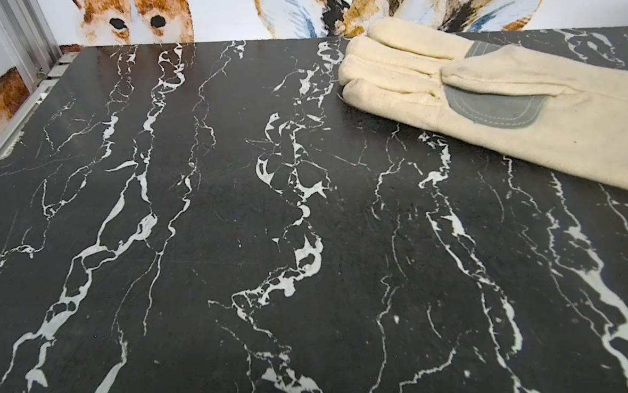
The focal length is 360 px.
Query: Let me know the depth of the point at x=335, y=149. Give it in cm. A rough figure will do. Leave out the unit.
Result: 27
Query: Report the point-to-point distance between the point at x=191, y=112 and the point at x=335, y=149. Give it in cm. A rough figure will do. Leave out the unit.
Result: 13
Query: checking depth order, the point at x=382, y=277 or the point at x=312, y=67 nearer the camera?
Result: point at x=382, y=277
